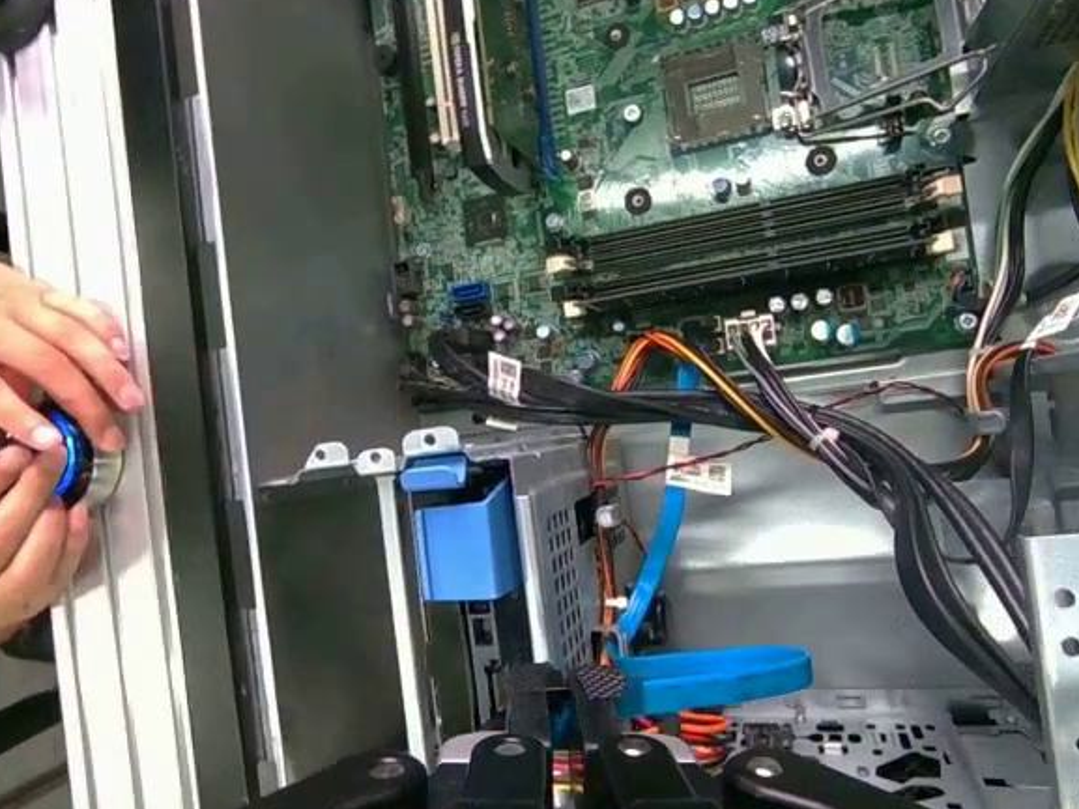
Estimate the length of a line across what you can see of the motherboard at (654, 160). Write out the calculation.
Physical size ≈ 24.7 cm
Endpoints: (392, 176), (961, 143)
Size in the image = √((961 - 392)² + (176 - 143)²) = 570 px
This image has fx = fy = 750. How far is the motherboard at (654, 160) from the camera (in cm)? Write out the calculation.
Depth = focal length · physical size / size in the image = 750 · 24.7 / 570 = 32.5 cm
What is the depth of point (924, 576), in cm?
20.1
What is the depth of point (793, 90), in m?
0.301
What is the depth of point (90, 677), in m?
0.472
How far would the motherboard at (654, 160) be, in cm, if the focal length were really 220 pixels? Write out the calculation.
Depth = focal length · physical size / size in the image = 220 · 24.7 / 570 = 9.5 cm
